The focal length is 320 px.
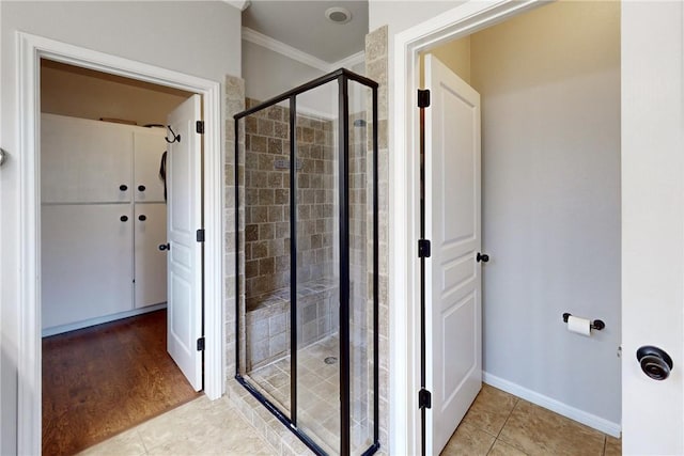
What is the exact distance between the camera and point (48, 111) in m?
3.30

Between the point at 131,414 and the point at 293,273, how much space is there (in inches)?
53.9

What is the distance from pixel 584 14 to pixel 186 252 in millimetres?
2854

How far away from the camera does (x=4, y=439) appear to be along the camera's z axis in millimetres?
1398

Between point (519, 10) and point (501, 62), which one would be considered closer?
point (519, 10)

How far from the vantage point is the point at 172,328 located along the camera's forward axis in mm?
2543

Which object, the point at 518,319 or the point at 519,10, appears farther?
the point at 518,319

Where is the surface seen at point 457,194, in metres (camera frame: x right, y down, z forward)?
(0.63, -0.18, 1.72)

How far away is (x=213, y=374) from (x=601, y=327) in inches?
93.1

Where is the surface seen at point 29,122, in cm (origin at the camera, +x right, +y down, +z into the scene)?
(-141, -48, 143)

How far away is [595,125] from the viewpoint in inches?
68.1

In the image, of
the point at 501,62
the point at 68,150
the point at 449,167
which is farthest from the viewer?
the point at 68,150

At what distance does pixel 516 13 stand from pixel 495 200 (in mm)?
1209

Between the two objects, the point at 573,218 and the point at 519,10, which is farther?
the point at 573,218

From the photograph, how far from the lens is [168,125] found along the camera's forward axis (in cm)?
251

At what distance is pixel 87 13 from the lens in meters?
1.60

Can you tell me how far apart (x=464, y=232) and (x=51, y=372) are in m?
3.15

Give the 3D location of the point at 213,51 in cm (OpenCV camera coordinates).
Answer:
(-83, -114, 205)

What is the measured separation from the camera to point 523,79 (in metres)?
1.99

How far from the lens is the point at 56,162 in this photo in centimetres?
297

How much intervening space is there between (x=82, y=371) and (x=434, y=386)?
8.56 feet

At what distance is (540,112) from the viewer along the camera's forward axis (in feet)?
6.31

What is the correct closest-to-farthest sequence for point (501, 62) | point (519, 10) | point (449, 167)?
point (519, 10), point (449, 167), point (501, 62)
